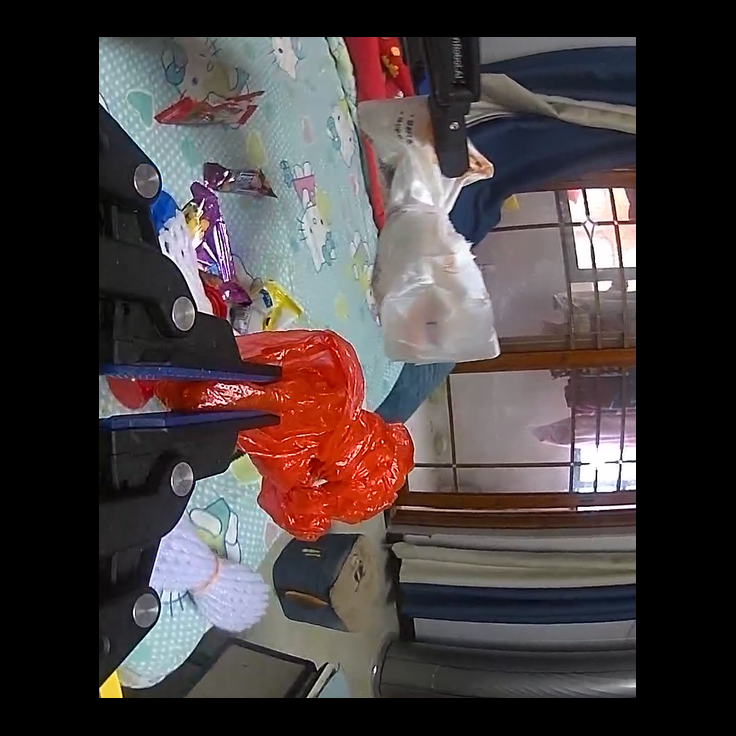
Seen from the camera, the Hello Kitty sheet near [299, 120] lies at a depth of 0.4 m.
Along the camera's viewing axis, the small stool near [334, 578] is 1.1 m out.
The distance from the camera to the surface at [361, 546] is 1.3 m.
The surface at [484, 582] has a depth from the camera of 1.8 m.
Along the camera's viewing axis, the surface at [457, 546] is 2.0 m out.
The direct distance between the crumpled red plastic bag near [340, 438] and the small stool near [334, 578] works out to 1.1 m.
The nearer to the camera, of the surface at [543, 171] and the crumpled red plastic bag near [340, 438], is the crumpled red plastic bag near [340, 438].
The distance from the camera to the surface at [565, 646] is 1.8 m.
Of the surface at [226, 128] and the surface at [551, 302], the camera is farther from the surface at [551, 302].
